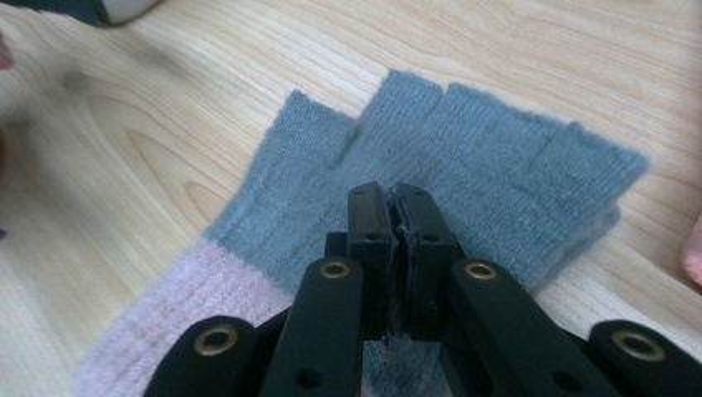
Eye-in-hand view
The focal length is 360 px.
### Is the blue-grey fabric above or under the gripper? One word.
Under

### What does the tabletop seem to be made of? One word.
Wood

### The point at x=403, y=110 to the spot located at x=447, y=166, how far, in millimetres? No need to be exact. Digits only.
27

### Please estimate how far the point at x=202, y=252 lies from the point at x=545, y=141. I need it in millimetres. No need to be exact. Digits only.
130

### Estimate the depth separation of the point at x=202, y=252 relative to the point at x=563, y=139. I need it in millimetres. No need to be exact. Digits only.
48

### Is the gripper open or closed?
Closed, or nearly so

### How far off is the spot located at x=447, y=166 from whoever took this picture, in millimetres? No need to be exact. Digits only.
104

